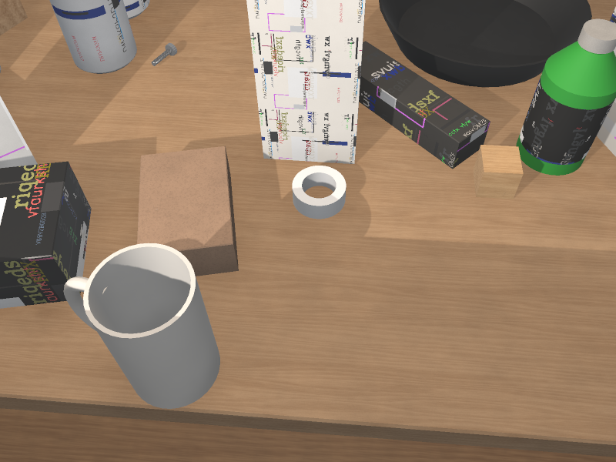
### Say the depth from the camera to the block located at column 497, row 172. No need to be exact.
Looks like 532mm.

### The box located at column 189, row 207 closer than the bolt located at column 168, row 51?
Yes.

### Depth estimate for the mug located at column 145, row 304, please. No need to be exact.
439mm.

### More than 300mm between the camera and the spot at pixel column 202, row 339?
Yes.

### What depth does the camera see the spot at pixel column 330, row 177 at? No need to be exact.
Looks like 556mm.

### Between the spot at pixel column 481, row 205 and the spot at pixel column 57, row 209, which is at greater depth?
Looks like the spot at pixel column 481, row 205.

